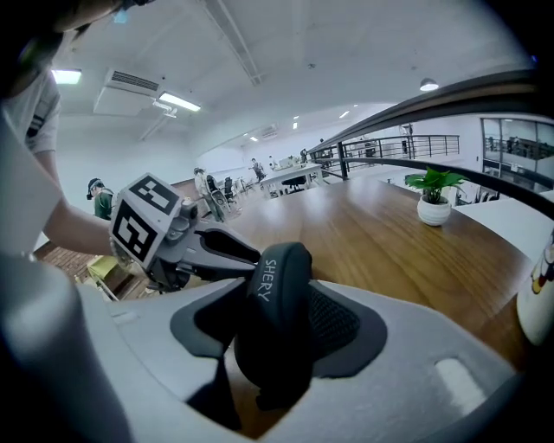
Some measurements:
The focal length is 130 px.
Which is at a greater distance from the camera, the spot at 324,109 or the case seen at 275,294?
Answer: the spot at 324,109
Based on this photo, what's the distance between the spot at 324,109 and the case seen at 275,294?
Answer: approximately 4210 mm
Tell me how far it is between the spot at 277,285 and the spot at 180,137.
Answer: approximately 5391 mm
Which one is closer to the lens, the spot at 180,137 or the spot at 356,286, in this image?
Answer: the spot at 356,286
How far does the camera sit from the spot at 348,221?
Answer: approximately 257 mm
